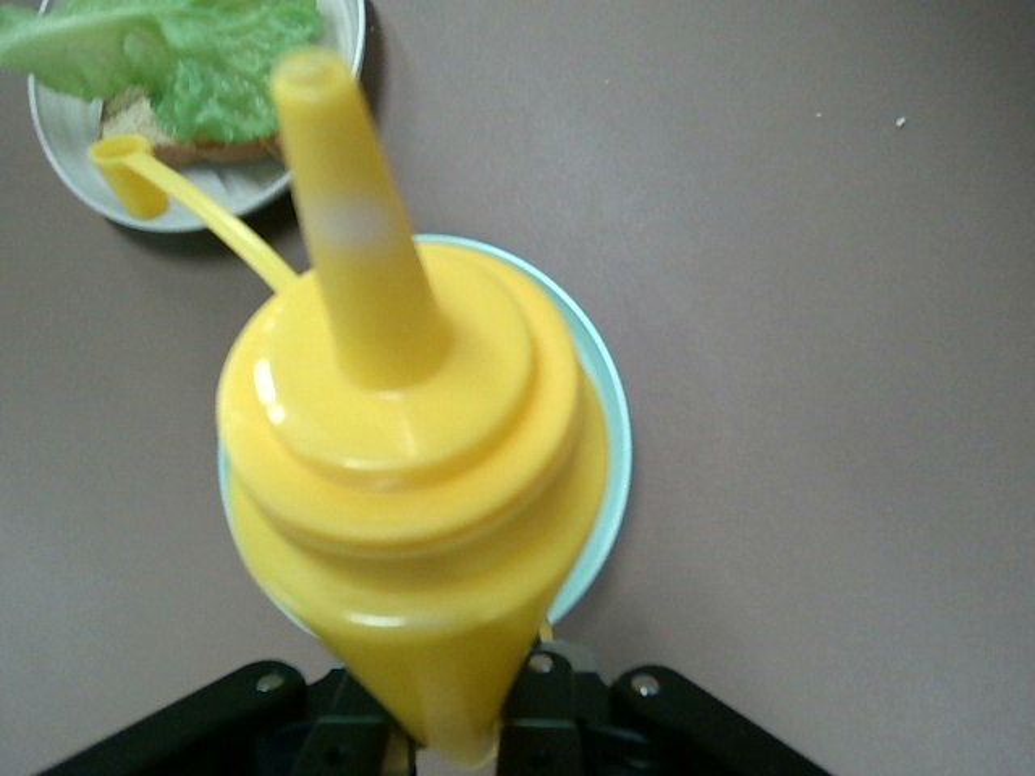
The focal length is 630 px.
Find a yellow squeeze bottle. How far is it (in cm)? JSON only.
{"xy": [414, 440], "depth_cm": 5.8}
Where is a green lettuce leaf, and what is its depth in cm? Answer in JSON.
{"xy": [202, 57], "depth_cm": 30.2}
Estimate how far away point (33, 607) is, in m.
0.349
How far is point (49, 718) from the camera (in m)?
0.341
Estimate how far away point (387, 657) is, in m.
0.070
